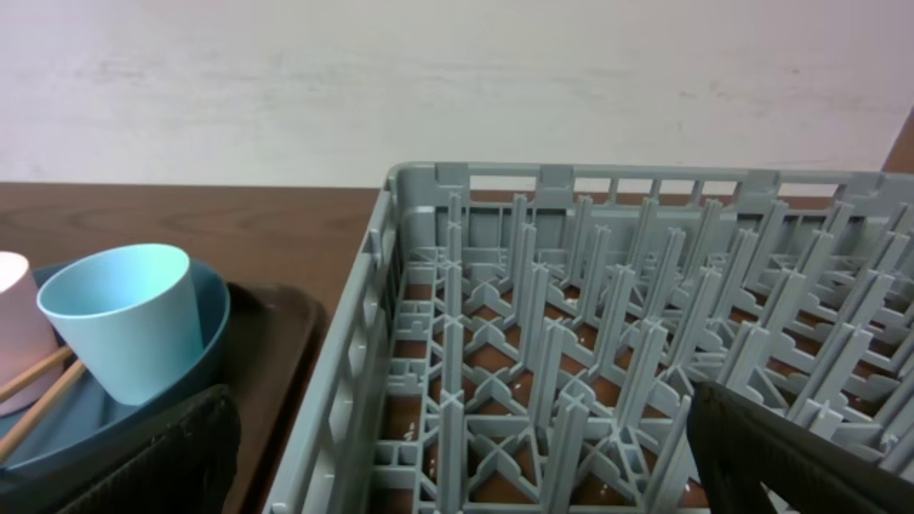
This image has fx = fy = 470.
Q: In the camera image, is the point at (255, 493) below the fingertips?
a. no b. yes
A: b
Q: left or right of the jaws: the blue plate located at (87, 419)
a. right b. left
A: b
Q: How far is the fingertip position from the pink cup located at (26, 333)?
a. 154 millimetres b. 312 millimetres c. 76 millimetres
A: b
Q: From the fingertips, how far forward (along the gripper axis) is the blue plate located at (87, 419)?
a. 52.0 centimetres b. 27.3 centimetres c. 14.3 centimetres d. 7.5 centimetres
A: c
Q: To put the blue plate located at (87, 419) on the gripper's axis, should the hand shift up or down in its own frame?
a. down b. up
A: a
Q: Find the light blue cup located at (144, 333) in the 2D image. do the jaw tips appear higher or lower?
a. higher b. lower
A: b
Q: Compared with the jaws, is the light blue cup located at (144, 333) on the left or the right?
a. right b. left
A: b
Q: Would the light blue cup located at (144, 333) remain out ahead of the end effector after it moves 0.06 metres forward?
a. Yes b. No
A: a
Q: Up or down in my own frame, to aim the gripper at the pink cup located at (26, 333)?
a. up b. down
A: b
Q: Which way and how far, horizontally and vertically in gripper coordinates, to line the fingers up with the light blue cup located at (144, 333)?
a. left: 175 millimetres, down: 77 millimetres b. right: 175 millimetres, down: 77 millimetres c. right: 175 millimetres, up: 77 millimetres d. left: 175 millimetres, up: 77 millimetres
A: a
